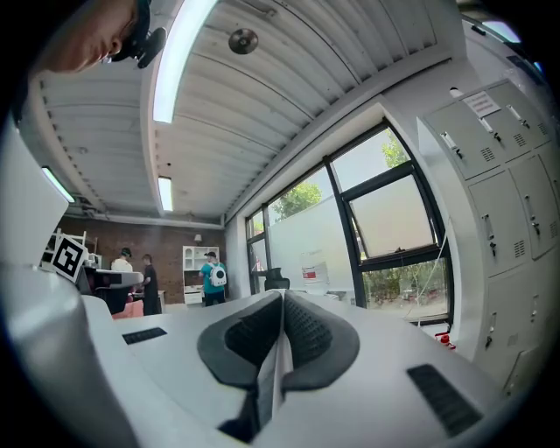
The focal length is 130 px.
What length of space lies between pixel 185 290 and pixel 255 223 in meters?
2.873

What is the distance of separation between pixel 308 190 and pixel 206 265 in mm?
2953

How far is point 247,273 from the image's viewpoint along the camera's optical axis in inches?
141.57

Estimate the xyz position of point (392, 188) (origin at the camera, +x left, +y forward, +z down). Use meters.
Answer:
(-1.304, 1.264, -0.434)

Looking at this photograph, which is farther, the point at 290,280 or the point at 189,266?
the point at 189,266

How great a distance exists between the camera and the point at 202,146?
1.741 metres

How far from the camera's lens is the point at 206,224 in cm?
398.6

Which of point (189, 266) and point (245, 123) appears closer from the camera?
point (245, 123)

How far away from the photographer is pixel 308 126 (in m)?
1.661

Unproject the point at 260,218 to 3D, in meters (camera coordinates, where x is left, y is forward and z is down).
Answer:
(0.570, 3.492, -0.188)

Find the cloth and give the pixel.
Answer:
(274, 367)

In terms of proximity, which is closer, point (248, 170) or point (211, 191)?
point (248, 170)

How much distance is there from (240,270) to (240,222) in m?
1.400

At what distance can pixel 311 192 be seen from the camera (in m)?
2.209

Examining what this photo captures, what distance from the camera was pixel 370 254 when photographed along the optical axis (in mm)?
1482

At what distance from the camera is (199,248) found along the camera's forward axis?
3.726 meters

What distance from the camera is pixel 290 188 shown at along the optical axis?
2.577 metres

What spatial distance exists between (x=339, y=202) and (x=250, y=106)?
1691mm
